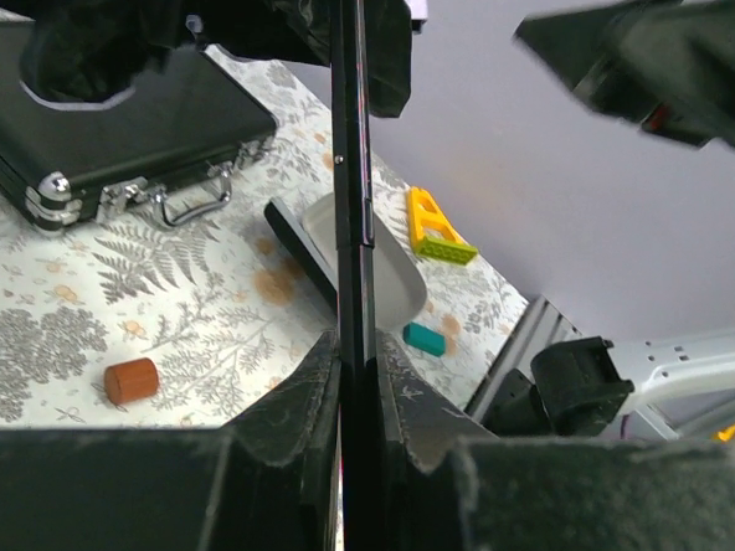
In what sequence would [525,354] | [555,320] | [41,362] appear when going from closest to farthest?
1. [41,362]
2. [525,354]
3. [555,320]

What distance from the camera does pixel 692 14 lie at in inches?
8.59

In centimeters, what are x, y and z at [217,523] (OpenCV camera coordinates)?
(-0.9, 1.4, 3.1)

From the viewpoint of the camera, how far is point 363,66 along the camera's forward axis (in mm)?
133

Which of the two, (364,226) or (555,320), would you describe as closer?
(364,226)

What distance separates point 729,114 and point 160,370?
0.407 meters

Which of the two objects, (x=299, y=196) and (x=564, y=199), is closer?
(x=299, y=196)

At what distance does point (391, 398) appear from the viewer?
94 millimetres

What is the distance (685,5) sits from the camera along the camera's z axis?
0.217 meters

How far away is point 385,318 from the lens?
0.594m

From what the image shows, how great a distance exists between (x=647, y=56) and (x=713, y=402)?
2.404 ft

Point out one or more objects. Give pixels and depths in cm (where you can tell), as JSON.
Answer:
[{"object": "open clamshell case", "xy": [384, 271]}, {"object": "shaft", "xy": [353, 221], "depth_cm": 12.3}]

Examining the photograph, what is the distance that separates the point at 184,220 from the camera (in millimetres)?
536

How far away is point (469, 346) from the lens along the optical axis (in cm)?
67.2

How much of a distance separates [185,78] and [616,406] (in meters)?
0.556

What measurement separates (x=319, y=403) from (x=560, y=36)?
290 mm

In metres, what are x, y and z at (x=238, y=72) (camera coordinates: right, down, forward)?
(-0.190, -0.300, 0.786)

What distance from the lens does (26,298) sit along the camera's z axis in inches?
15.94
